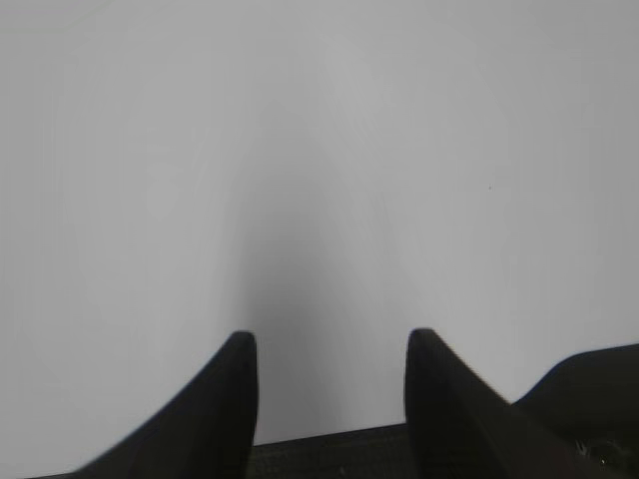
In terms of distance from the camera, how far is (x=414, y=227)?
13.33 inches

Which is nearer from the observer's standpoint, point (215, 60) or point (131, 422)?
point (131, 422)

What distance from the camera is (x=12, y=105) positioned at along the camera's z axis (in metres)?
0.433

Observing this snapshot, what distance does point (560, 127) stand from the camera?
0.349 metres

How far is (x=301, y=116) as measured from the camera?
385 millimetres

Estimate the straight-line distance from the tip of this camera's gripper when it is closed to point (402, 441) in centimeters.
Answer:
20.2

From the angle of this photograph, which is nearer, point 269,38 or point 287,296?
point 287,296

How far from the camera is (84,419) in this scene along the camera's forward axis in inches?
12.86

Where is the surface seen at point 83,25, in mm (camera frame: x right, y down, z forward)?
(-216, -181, 454)

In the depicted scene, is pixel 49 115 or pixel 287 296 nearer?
pixel 287 296

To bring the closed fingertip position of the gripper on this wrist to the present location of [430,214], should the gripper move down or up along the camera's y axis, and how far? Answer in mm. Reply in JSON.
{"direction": "up", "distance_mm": 42}

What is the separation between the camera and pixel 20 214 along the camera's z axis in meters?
0.392

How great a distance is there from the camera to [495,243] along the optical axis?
0.326 m

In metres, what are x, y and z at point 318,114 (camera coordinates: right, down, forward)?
(-0.001, -0.085, 0.383)

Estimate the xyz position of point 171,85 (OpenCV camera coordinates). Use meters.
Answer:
(-0.125, -0.116, 0.415)

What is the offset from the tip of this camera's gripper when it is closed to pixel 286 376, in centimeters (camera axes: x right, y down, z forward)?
(-2.4, 6.3, 19.7)

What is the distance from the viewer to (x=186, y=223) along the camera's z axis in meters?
0.367

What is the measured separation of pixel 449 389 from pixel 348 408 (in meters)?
0.230

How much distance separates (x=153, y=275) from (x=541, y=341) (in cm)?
26.3

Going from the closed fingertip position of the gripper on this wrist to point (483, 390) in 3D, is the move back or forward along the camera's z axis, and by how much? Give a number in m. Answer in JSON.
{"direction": "back", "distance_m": 0.030}

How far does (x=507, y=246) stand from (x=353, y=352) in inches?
4.82

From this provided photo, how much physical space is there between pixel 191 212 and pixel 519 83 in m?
0.262

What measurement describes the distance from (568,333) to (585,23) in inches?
9.32

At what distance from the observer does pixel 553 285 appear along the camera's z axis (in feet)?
1.022

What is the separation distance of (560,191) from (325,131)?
0.170m
